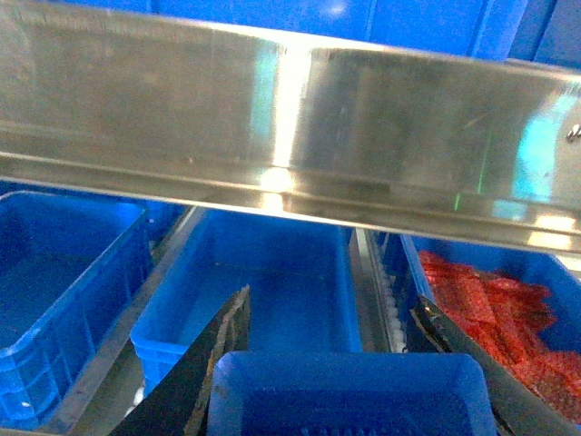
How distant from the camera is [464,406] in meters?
0.065

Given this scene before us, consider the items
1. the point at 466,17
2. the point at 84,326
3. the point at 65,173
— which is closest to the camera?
the point at 466,17

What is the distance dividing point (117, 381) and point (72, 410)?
72 millimetres

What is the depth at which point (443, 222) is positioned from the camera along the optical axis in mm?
229

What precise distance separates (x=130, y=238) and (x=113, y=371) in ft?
0.793

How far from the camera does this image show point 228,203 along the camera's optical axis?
22.4 centimetres

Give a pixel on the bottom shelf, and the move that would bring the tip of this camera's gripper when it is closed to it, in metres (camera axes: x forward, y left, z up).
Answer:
(372,282), offset (0.746, -0.161, -0.111)

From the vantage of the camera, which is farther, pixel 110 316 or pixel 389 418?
pixel 110 316

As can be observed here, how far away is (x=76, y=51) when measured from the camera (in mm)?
176

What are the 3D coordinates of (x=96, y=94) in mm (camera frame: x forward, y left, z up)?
(186, 104, 67)

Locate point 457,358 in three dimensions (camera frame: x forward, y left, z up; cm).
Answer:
(6.7, -3.0, -2.5)

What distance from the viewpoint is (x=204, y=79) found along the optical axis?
17.9 cm

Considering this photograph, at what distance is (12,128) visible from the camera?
0.661 feet

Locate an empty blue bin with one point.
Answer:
(273, 273)

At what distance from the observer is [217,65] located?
0.176 m

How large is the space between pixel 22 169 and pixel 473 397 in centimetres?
26.4

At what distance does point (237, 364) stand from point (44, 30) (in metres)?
0.191

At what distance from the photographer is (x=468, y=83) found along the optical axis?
17.5 cm

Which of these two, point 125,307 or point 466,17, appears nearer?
point 466,17
